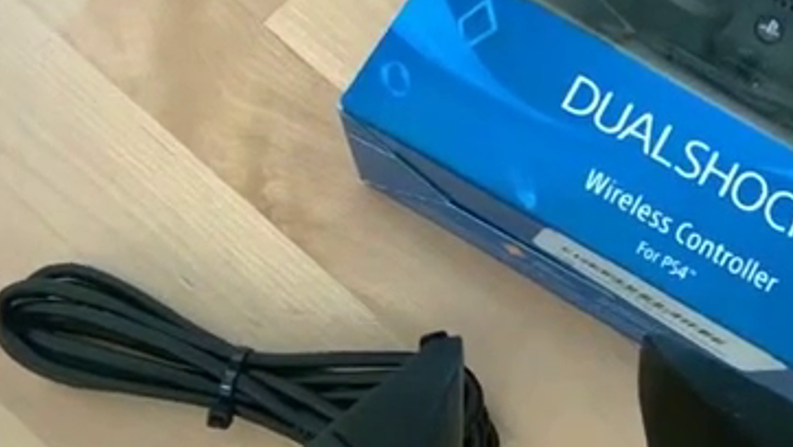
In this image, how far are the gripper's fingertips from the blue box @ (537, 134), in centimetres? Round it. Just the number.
8

